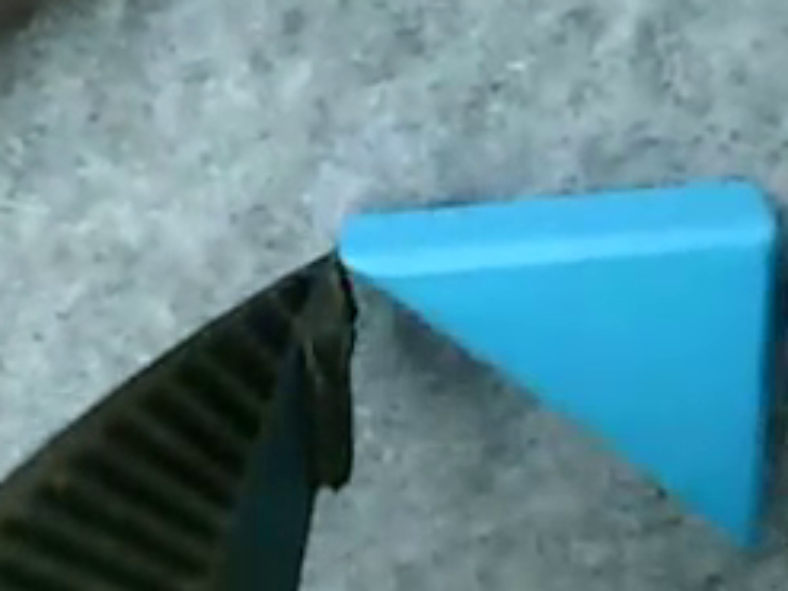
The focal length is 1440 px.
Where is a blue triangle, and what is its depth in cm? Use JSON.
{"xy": [617, 308], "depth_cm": 11.4}
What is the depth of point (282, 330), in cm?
11.6
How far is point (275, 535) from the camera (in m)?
0.107
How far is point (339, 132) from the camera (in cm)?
11.9
